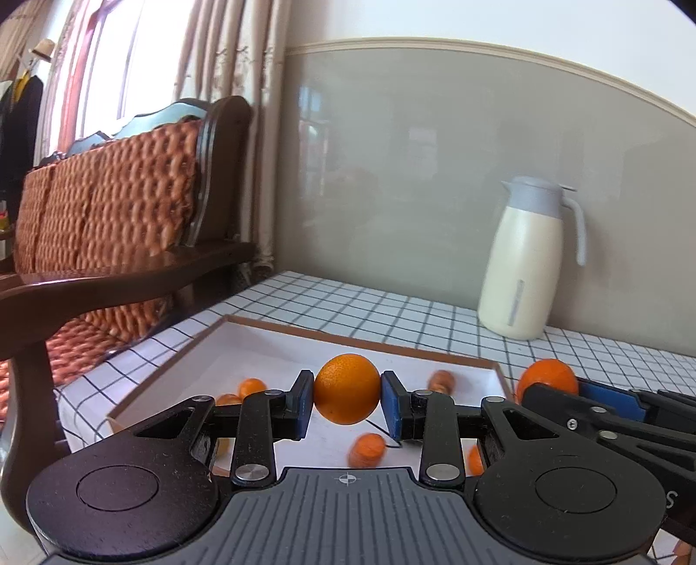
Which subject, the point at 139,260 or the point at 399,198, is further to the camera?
the point at 399,198

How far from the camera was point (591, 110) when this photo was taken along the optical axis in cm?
43.9

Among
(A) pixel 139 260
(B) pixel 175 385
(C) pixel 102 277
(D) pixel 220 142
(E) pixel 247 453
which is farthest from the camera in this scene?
(D) pixel 220 142

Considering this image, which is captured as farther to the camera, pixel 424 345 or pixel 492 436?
pixel 424 345

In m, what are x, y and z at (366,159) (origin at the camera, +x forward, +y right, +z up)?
(0.648, 0.041, 0.300)

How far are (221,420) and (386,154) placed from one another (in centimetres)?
65.2

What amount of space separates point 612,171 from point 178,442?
76.7cm

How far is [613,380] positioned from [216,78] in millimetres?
1031

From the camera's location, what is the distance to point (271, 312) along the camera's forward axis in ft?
1.726

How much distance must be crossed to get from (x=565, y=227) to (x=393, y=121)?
0.419 metres

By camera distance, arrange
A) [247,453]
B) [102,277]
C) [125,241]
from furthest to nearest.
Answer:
[125,241] > [102,277] > [247,453]

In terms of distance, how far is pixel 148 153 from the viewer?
617mm

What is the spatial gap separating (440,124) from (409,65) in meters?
0.154

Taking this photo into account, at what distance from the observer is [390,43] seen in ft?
1.785

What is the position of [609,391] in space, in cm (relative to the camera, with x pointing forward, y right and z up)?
(12.9, 14.2, -5.0)

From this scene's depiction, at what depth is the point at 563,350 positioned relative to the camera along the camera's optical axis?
47.5 cm

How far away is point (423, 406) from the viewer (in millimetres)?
100

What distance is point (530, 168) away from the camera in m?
0.534

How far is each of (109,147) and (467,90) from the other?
0.970 metres

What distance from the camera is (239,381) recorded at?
33.4 centimetres

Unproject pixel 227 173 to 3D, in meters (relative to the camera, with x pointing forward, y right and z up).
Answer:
(0.632, -0.259, 0.275)

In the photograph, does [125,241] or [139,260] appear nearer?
[139,260]

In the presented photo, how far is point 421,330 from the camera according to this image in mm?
514
